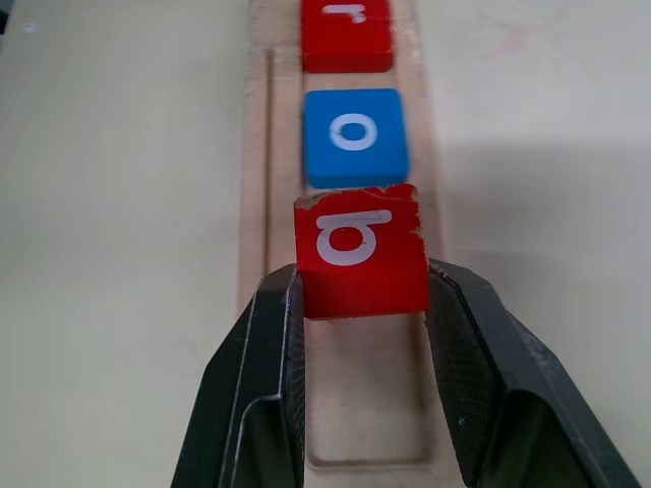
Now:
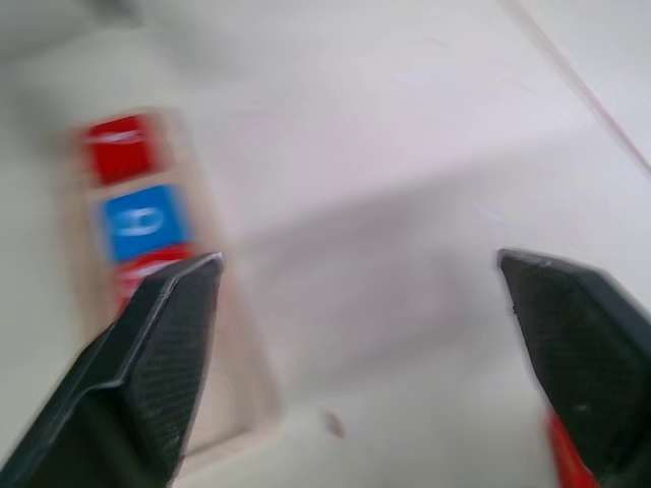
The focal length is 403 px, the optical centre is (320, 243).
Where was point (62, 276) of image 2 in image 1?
[237, 171]
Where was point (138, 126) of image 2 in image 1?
[367, 4]
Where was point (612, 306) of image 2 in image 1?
on the gripper
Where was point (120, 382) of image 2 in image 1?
on the gripper
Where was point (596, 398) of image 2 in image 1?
on the gripper
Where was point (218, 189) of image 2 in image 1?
[447, 116]
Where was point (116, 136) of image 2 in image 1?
[336, 10]
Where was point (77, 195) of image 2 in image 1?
[273, 74]
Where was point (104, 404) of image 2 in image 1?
on the gripper
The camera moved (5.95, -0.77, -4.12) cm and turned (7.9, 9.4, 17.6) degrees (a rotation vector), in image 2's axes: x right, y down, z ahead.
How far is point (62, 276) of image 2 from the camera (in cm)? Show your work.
In image 1: (237, 171)
Lens distortion: small
With the camera's turn undone = (237, 171) rotated by (-7.9, -9.4, -17.6) degrees = (157, 264)
Disparity in x = 157 - 62 = 95 px
Pixels from centre = 157 - 320 = -163 px
Depth = (focal length * move right - pixels from centre * move ahead) / disparity = (403 * 5.95 - (-163) * (-4.12)) / 95 = (2397.85 - 671.56) / 95 = 1726.29 / 95 = 18.2 cm
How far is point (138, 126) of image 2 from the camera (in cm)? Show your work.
In image 1: (367, 4)
Lens distortion: small
With the camera's turn undone = (367, 4) rotated by (-7.9, -9.4, -17.6) degrees = (239, 79)
Disparity in x = 239 - 138 = 101 px
Pixels from centre = 239 - 320 = -81 px
Depth = (focal length * move right - pixels from centre * move ahead) / disparity = (403 * 5.95 - (-81) * (-4.12)) / 101 = (2397.85 - 333.72) / 101 = 2064.13 / 101 = 20.4 cm
